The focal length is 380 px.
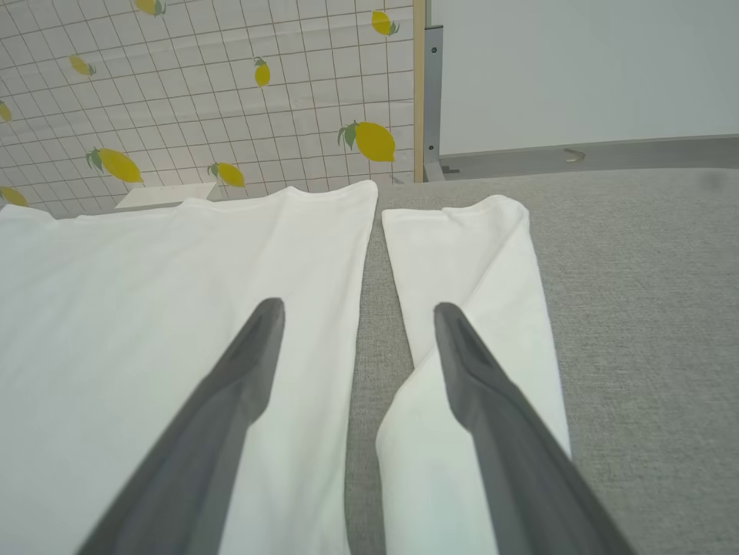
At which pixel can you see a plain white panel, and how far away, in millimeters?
(622, 68), 885 millimeters

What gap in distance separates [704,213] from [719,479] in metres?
0.207

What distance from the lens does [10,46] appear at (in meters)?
0.663

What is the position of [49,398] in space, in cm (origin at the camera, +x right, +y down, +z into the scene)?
(-16.5, 6.3, 18.1)

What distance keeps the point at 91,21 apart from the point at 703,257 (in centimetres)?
94.6

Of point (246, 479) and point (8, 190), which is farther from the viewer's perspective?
point (8, 190)

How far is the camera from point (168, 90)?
732 mm

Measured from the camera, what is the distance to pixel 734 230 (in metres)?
0.261

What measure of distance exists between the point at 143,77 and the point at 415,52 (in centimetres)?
53.4

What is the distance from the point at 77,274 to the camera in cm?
26.1

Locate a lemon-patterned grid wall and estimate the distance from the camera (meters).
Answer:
(159, 92), 0.736 meters

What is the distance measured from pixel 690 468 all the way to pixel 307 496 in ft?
0.488

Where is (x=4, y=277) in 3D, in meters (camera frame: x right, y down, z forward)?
(-0.282, 0.000, 0.267)

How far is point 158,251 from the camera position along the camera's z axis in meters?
0.275

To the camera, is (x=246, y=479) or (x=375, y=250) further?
(x=375, y=250)

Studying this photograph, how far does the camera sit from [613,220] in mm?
275

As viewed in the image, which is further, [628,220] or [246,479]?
[628,220]

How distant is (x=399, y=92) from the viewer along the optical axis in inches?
29.25

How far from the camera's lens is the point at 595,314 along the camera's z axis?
20.7 centimetres
